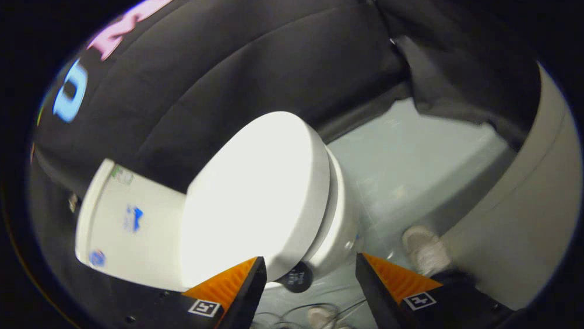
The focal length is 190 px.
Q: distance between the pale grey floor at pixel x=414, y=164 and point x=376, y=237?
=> around 10.8 in
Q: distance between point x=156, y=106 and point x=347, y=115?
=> around 26.2 in
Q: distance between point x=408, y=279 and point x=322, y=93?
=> around 24.5 in
